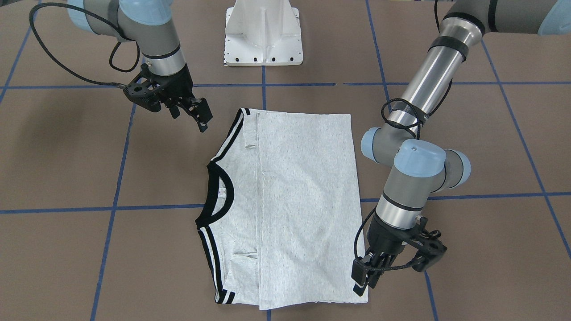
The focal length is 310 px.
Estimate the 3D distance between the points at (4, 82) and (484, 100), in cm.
153.5
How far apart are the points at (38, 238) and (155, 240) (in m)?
0.295
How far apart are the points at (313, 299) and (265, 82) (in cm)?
66.1
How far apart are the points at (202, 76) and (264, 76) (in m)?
0.202
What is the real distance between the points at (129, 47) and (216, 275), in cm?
81.4
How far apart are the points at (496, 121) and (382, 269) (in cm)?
68.3
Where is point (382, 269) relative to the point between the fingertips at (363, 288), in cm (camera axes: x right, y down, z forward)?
3.3, -4.8, -1.9
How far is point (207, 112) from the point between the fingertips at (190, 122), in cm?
9.3
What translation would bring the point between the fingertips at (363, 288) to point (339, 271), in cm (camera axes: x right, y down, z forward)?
-3.4, 0.0, 10.4
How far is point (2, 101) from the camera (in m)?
0.928
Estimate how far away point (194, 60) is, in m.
1.026
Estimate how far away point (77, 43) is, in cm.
103.2
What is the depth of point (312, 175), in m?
0.859
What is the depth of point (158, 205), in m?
0.817
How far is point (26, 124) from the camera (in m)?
0.905
